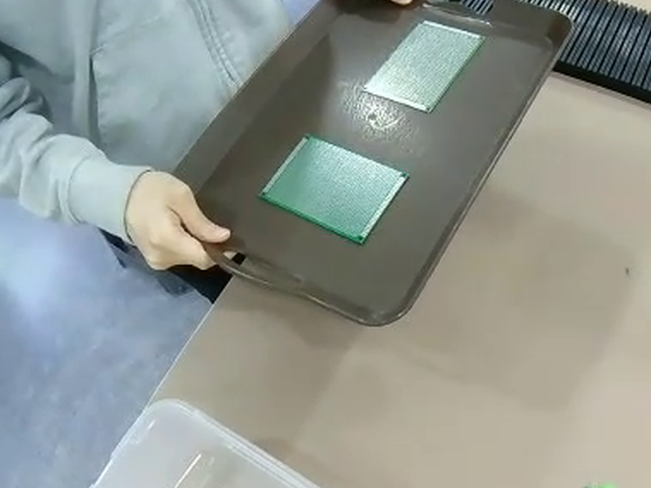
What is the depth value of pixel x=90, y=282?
~185 centimeters.
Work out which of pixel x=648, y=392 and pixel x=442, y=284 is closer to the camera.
Pixel x=648, y=392.
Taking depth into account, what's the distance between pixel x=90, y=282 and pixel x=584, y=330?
~160 centimeters.
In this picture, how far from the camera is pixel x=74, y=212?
~56 centimeters.
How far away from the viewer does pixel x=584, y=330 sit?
~61 centimeters.
